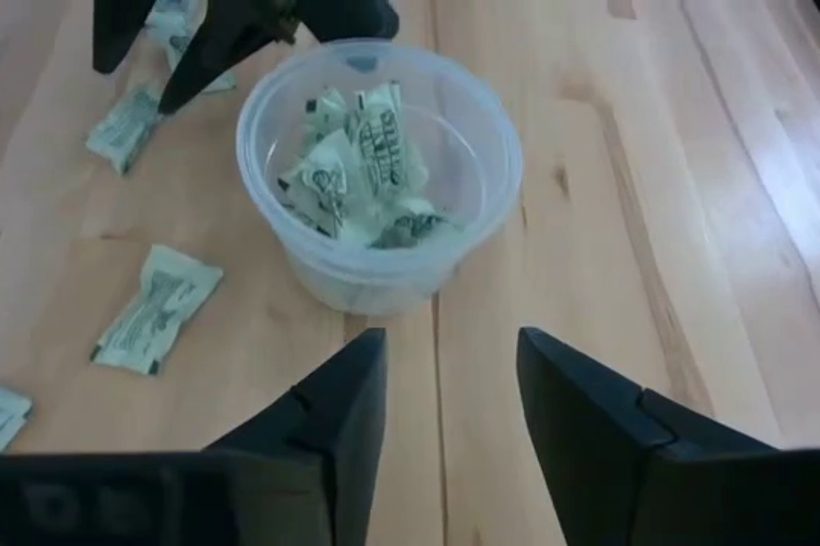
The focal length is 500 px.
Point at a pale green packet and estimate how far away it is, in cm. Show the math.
Position in the image: (178, 279)
Endpoints: (125, 368), (189, 257)
Apparent span = √((189 - 125)² + (368 - 257)²) = 128 px
True span ≈ 5.6 cm
Distance = focal length · true span / apparent span = 500 · 5.6 / 128 = 21.9 cm
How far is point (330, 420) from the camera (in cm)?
6.6
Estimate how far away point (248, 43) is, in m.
0.256
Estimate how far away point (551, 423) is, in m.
0.087
